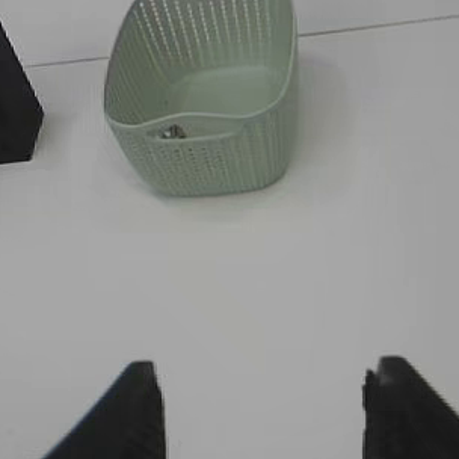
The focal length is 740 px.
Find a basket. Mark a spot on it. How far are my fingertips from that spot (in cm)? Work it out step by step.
Where the fingertips would meet: at (260, 380), depth ~ 12.1 cm
Basket: at (207, 89), depth ~ 71.9 cm
Forward = object depth - fingertip depth = 71.9 - 12.1 = 59.8 cm
Right of the fingertips ~ -5.7 cm
Down from the fingertips ~ -15.7 cm
Straight-line distance = sqrt(forward**2 + right**2 + down**2) = sqrt(59.8**2 + (-5.7)**2 + (-15.7)**2) = 62.1 cm
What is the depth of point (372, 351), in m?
0.50
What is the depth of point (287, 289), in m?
0.55
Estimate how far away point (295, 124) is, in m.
0.61
